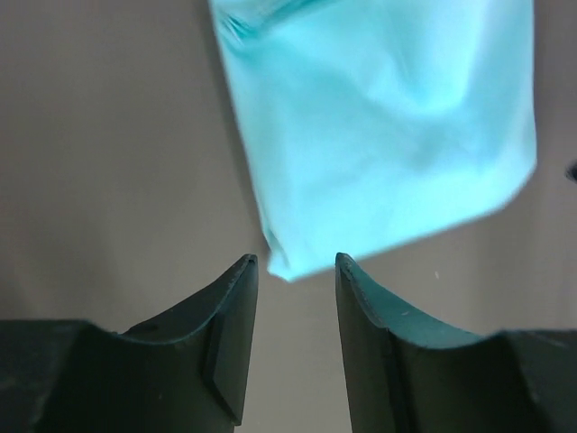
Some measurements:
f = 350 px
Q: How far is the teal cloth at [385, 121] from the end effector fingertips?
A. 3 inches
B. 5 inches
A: B
